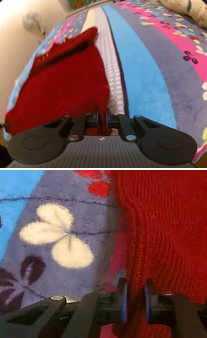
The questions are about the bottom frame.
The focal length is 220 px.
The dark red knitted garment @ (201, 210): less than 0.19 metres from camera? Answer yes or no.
No
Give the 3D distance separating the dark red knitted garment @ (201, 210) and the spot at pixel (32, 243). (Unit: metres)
0.232 metres
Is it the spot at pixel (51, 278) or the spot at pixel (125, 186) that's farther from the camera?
The spot at pixel (125, 186)
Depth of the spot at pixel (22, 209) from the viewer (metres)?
0.208 metres
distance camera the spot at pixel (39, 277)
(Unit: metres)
0.192 metres
